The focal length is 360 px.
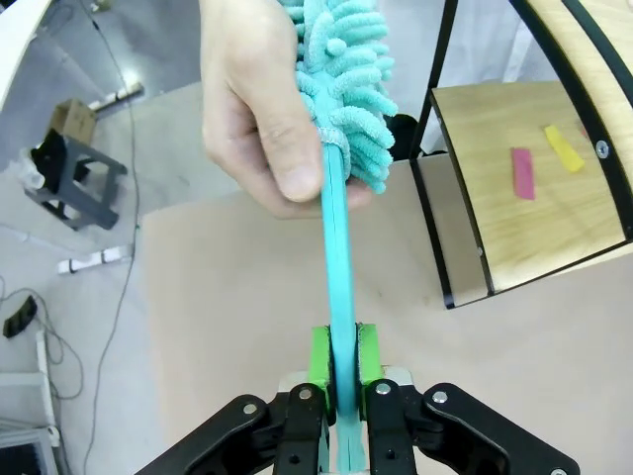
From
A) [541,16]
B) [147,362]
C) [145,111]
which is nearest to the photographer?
[541,16]

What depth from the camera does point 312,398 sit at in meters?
0.10

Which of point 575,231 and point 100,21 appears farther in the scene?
point 100,21

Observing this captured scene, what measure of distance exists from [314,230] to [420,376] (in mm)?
227

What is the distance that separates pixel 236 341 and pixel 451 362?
0.27 meters

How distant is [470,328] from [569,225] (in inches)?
7.46

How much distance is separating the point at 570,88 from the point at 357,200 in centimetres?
11.6

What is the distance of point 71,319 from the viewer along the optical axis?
1407 millimetres

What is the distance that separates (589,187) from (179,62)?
6.753 feet

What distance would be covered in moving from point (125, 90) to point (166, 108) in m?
0.39

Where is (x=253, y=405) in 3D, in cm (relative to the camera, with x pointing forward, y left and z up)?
(9.9, 2.0, -4.8)

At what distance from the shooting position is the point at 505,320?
407mm

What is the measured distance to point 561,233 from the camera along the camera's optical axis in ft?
0.88

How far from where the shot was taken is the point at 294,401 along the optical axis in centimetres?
10.0

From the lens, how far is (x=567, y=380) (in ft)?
1.23

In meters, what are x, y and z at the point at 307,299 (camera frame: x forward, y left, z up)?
(0.441, 0.018, -0.068)

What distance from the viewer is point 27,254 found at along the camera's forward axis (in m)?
1.53

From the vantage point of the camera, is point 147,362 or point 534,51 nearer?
point 534,51

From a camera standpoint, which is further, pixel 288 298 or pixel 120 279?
pixel 120 279

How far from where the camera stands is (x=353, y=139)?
151 millimetres

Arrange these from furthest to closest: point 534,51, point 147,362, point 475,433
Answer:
point 147,362, point 534,51, point 475,433

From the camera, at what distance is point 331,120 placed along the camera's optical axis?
145mm

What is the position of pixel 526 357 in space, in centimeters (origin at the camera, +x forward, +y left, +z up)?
(39.1, -26.0, -14.5)
